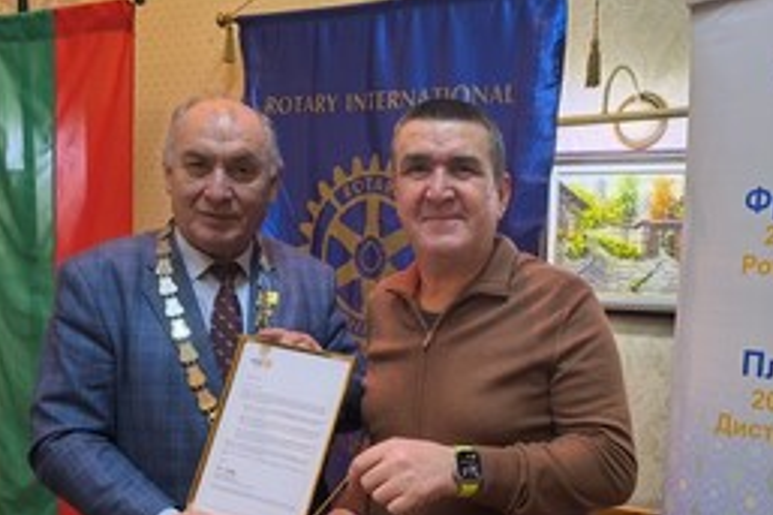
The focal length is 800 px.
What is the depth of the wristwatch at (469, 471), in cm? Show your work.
Edge pixels: (468, 446), (468, 497)
Actual size ≈ 7.2 cm
Size in pixels = 497 - 446 = 51 px
Distance = focal length · actual size / size in pixels = 800 · 7.2 / 51 = 112.9 cm
